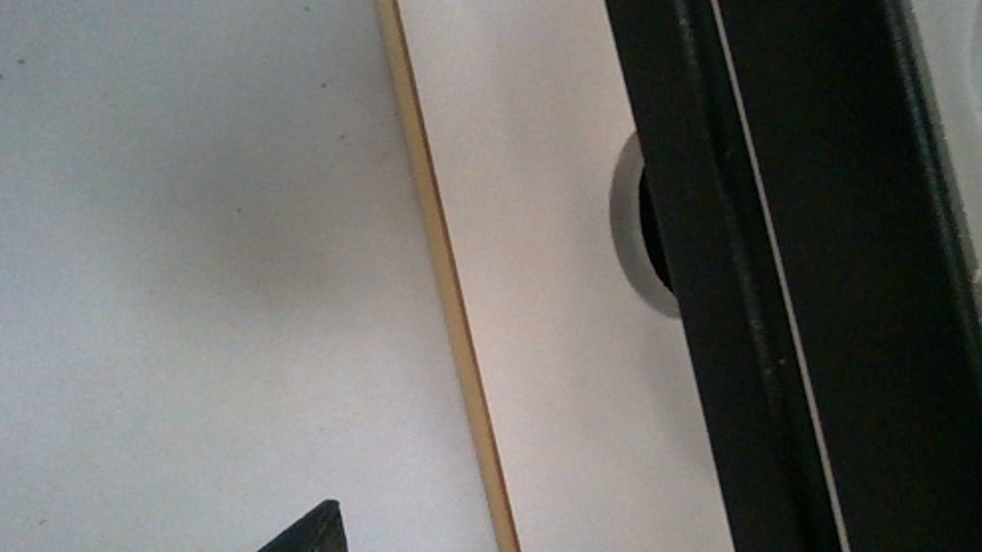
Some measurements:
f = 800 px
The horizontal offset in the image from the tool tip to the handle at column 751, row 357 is 0.011 meters to the right.
